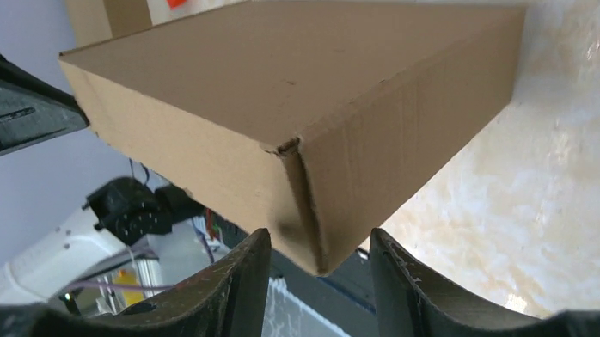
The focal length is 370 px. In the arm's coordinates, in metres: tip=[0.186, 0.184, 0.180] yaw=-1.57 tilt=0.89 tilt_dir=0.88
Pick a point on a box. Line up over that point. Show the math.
Box: pixel (298, 107)
Spot straight below the gripper: (320, 234)
Gap right in the image ≈ -0.008 m
Gap up in the image ≈ 0.050 m
Image right, in the arm's axes = (cos(yaw), sin(yaw)) = (cos(-1.57), sin(-1.57)) = (0.001, -1.000)
Image up, in the arm's axes = (-sin(yaw), cos(yaw)) = (1.000, 0.001)
Move = gap right * image right + gap up * image up = -0.008 * (0.001, -1.000) + 0.050 * (1.000, 0.001) = (0.050, 0.008) m
New position = tip + move = (0.186, 0.184) + (0.050, 0.008) = (0.236, 0.192) m
Length of the move = sqrt(0.050^2 + 0.008^2) = 0.051 m
Lined up to begin with (within 0.02 m)? 0.051 >= 0.02, so no
